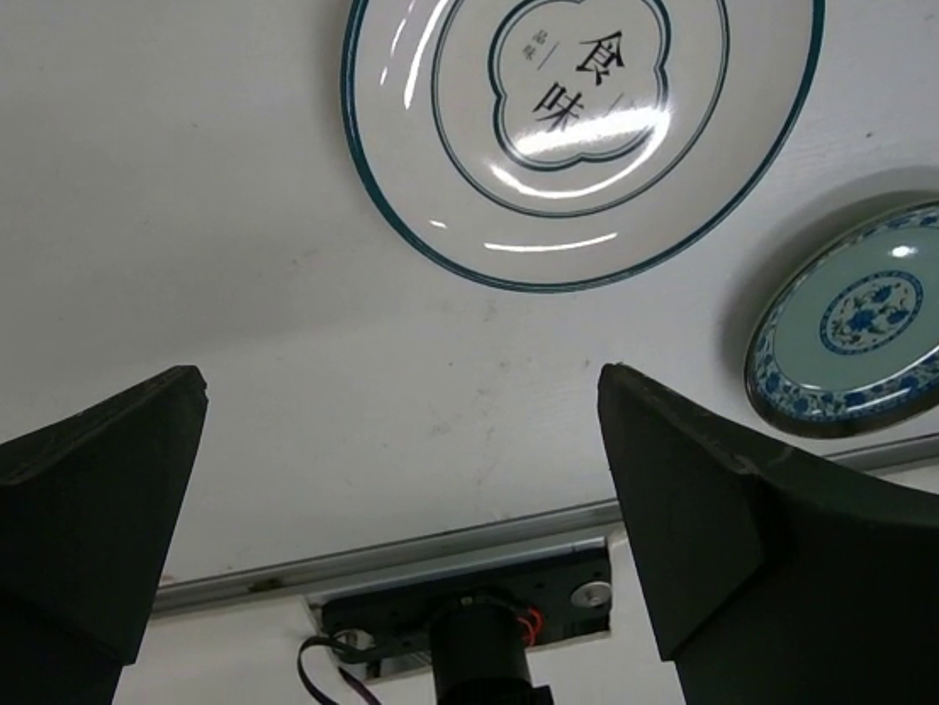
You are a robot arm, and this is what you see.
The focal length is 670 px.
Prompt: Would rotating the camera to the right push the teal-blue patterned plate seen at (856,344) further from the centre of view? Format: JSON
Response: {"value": "no"}

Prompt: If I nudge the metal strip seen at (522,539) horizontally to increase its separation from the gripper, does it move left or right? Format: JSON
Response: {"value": "right"}

